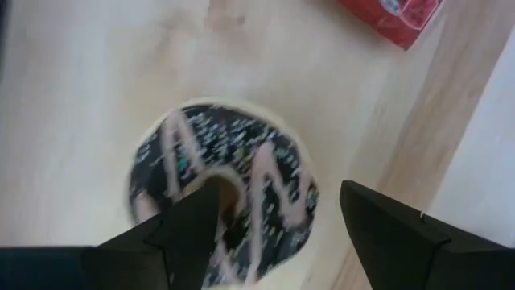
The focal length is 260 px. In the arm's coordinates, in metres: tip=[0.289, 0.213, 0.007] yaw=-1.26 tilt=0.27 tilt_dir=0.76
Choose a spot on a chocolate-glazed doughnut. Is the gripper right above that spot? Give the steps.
Chocolate-glazed doughnut: at (217, 189)
Spot straight below the gripper: (283, 193)
Gap right in the picture: about -0.024 m
Gap up in the picture: about 0.004 m
Picture right, in the arm's axes = (cos(yaw), sin(yaw)) = (cos(-1.26), sin(-1.26)) = (0.306, -0.952)
Picture up, in the arm's axes = (-sin(yaw), cos(yaw)) = (0.952, 0.306)
Move = gap right * picture right + gap up * picture up = -0.024 * (0.306, -0.952) + 0.004 * (0.952, 0.306) = (-0.004, 0.024) m
Target = tip + move = (0.289, 0.213) + (-0.004, 0.024) = (0.285, 0.237) m
Distance to move = sqrt((-0.004)^2 + 0.024^2) = 0.024 m
Lined up (within 0.02 m)? 0.024 >= 0.02, so no
